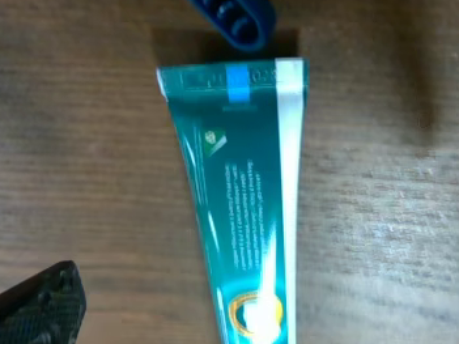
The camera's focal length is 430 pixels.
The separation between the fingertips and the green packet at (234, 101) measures 0.044 m.
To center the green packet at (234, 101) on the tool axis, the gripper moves 0.012 m to the left and 0.035 m up.
